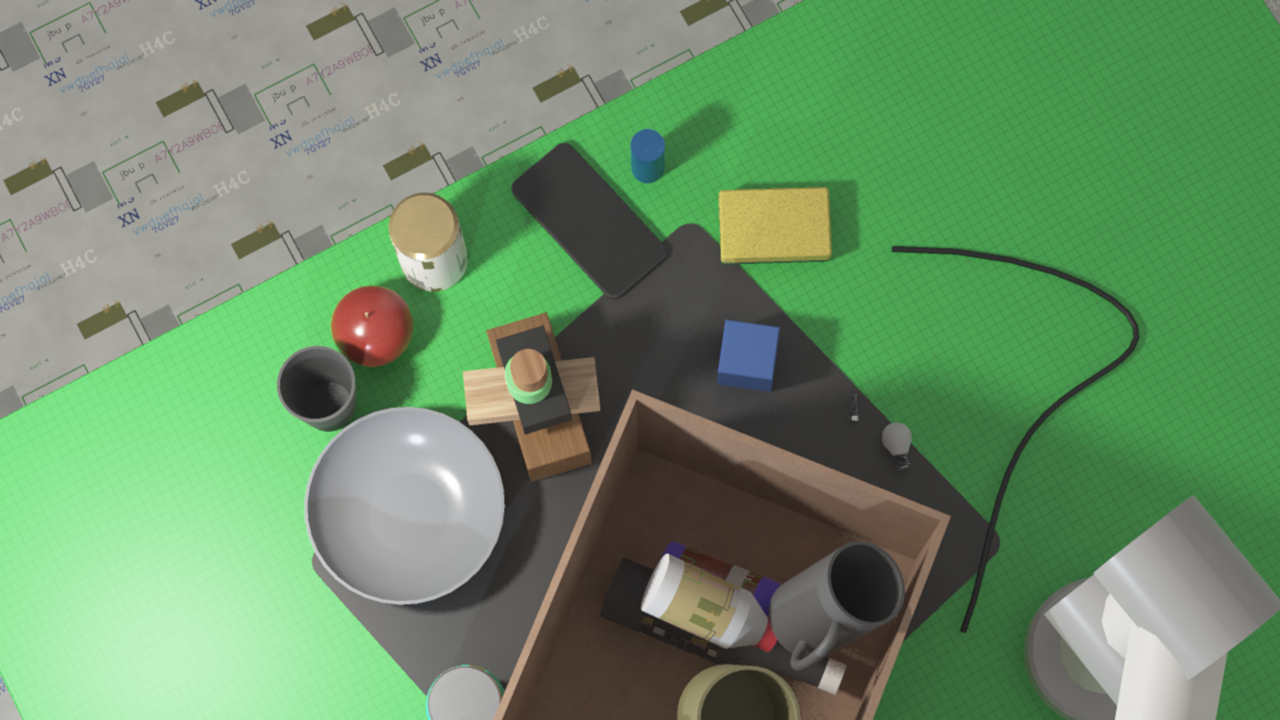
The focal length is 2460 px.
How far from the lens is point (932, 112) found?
2.46 m

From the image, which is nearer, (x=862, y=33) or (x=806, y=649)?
(x=806, y=649)

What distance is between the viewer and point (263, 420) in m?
2.39

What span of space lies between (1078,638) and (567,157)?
0.71 meters

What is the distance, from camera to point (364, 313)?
2.34 metres

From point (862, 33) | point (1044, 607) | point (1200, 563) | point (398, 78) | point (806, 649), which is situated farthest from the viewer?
point (398, 78)

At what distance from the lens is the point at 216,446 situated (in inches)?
94.00

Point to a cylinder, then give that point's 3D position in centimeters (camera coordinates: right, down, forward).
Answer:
(647, 156), at (0.7, -19.7, 238.2)

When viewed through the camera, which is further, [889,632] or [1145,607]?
[889,632]

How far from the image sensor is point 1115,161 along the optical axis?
245.0 cm

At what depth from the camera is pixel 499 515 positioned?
7.615 ft

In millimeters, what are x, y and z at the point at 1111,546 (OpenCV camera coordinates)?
(452, 179, 2358)

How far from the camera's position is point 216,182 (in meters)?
3.23

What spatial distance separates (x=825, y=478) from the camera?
2166 mm

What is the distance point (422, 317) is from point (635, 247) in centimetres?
22.1

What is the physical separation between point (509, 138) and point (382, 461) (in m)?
0.96

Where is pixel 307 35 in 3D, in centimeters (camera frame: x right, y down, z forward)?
(-44.4, -43.3, 328.3)

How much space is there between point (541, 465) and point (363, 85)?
1.09 metres
